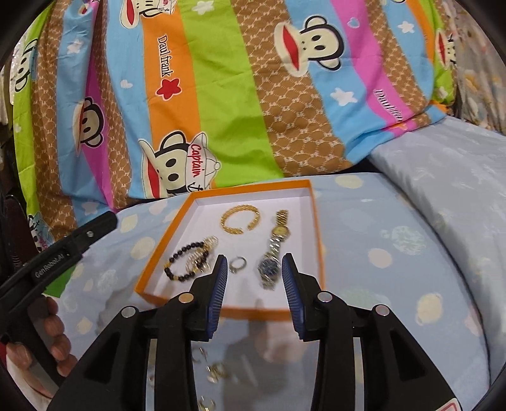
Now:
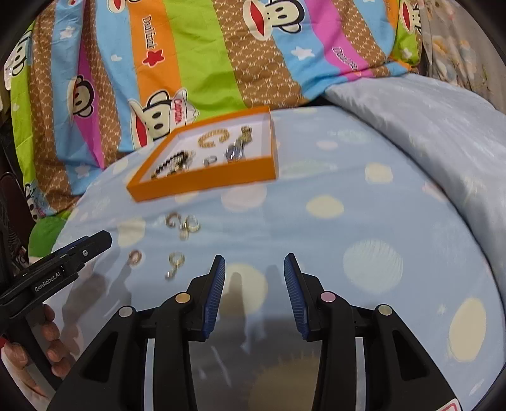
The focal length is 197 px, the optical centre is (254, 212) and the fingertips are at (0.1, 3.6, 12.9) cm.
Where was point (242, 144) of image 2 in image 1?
[278, 241]
